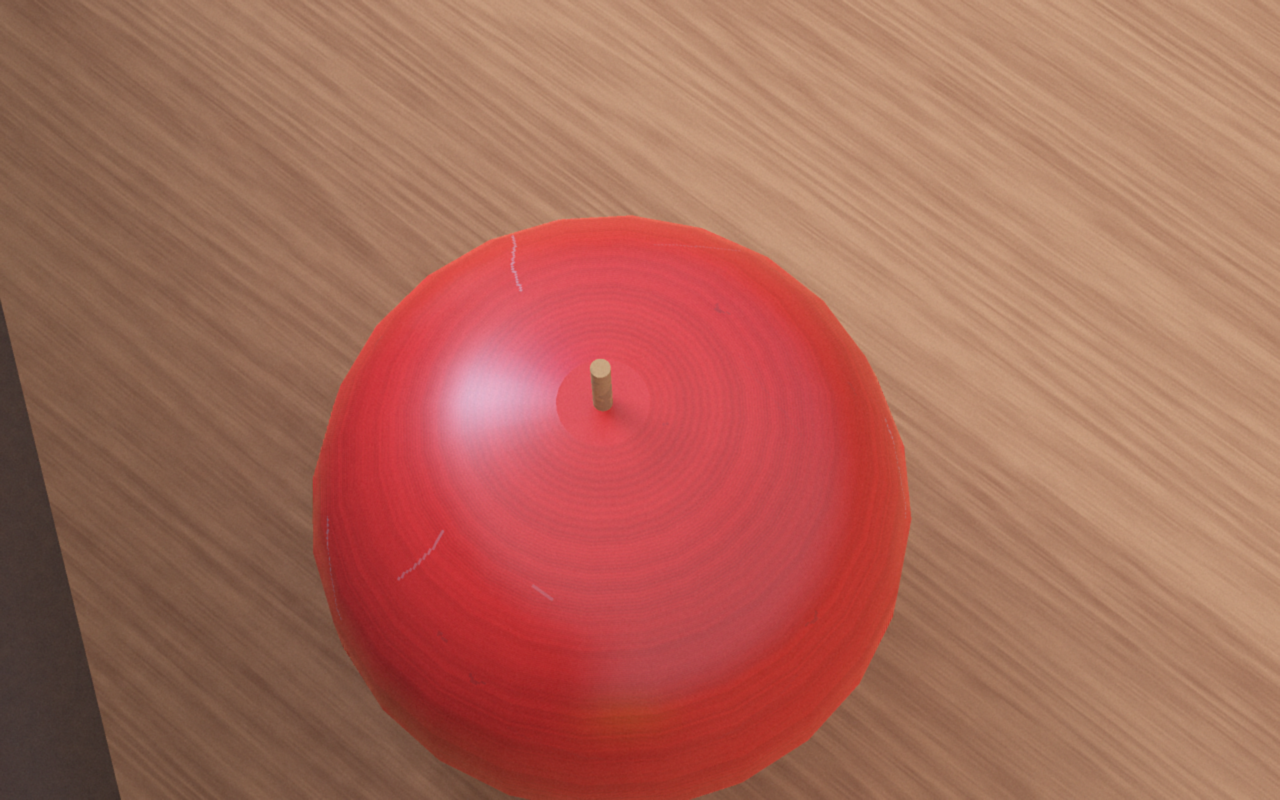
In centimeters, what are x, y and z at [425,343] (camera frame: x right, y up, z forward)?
(-2.8, 0.7, 34.2)

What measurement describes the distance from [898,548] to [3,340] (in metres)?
0.147

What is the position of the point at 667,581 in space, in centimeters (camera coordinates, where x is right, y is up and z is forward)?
(0.3, -2.2, 32.7)

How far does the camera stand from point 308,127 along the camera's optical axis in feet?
1.422

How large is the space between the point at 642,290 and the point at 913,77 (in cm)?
11.3

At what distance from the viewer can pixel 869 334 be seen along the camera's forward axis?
417 mm

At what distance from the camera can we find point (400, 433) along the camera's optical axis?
0.337 m

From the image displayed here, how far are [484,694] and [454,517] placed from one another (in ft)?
0.076

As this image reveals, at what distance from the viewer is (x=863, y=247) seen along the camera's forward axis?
423mm

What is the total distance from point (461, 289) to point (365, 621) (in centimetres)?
4.5

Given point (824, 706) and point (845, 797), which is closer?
point (824, 706)

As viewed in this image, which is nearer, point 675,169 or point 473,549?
point 473,549

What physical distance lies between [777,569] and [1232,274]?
124 mm

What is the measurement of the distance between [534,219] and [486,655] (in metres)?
0.113

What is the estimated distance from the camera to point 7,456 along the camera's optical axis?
1.231ft

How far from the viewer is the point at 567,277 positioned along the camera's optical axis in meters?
0.342

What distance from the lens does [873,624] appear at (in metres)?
0.349

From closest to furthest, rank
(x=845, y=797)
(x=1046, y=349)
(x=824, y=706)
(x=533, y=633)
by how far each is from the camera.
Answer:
(x=533, y=633), (x=824, y=706), (x=845, y=797), (x=1046, y=349)

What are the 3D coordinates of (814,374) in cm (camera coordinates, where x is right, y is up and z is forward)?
(2.2, 0.3, 34.1)

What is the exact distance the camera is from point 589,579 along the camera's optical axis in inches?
12.84

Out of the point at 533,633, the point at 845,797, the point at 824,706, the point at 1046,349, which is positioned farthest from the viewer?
the point at 1046,349

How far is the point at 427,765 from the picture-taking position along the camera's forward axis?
39.0 centimetres
